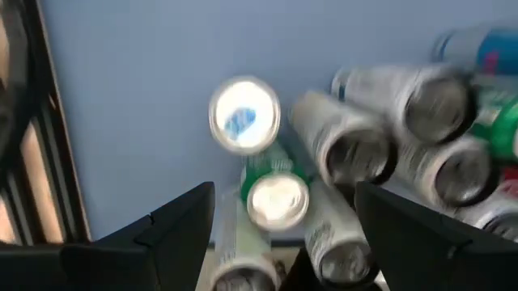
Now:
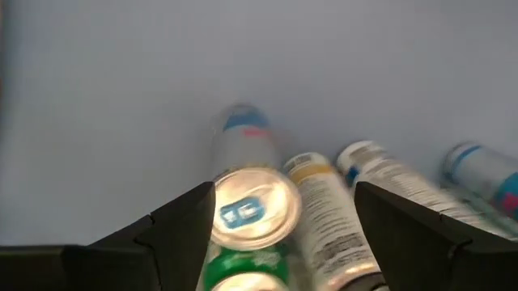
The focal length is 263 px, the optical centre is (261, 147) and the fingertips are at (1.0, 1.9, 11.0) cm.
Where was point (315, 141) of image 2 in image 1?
[308, 79]
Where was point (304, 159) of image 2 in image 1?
[303, 96]
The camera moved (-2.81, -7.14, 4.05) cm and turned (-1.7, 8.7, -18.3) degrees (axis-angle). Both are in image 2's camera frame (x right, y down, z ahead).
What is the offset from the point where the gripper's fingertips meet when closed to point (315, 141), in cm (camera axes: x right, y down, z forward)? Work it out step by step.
Same point in image 1: (308, 79)
Lens distortion: small
With the camera's turn undone = (308, 79) rotated by (1.7, -8.7, 18.3) degrees = (288, 84)
Parallax in y = 84 − 141 = -57 px
Pixels from centre = 84 − 147 = -63 px
Depth = (focal length × move down − pixels from centre × move ahead) / parallax = (263 × (-7.14) − (-63) × 4.05) / (-57) = (-1877.82 − (-255.15)) / (-57) = -1622.67 / (-57) = 28.5 cm
Right of the camera = (x − centre x) × depth / focal length = (315 − 261) × 28.5 / 263 = 5.9 cm
Down from the camera = (y − centre y) × depth / focal length = (141 − 147) × 28.5 / 263 = -0.7 cm
Offset = (right, down, depth) − fingertips = (5.9, -0.7, 28.5) − (1.0, 1.9, 11.0) = (4.9, -2.6, 17.5) cm
Between the fingers? no
